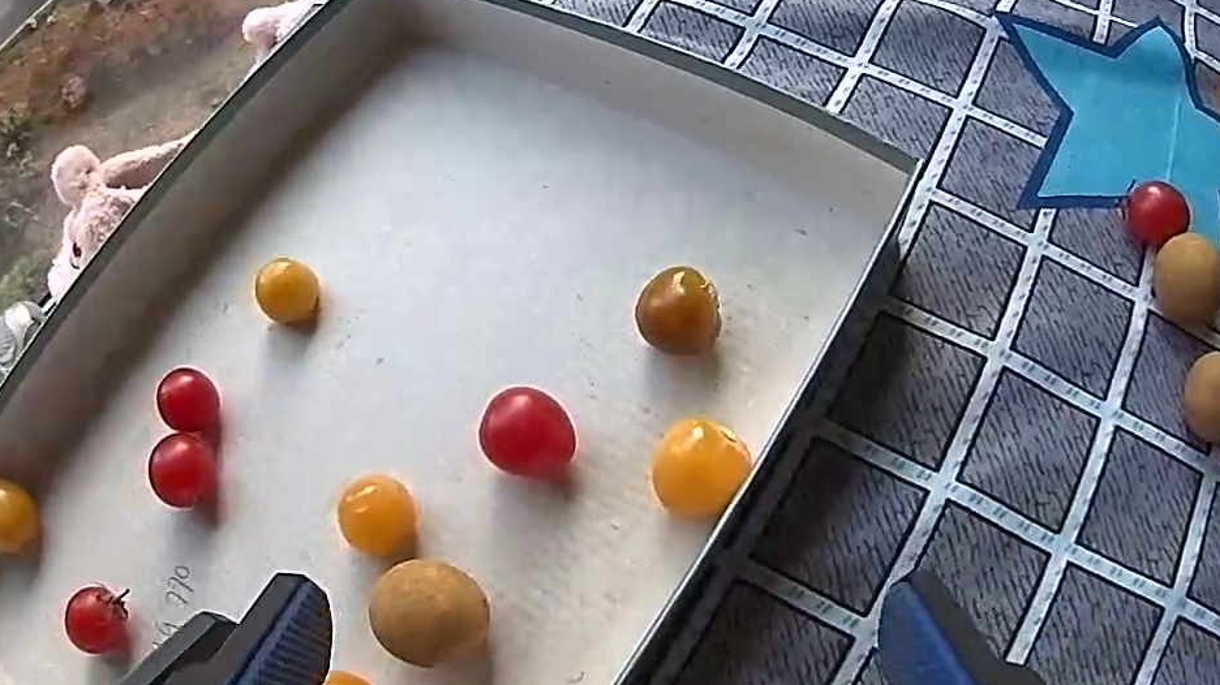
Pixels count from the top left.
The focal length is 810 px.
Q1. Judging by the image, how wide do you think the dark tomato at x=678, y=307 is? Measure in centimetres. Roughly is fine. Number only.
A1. 2

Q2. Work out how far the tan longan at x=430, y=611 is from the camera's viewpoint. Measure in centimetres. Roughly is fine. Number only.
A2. 18

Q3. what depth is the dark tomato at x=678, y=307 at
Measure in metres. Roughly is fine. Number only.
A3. 0.21

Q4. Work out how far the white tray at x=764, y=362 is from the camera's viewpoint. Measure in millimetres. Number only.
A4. 217

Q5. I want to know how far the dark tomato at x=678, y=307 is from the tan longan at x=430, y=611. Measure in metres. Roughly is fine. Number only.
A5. 0.10

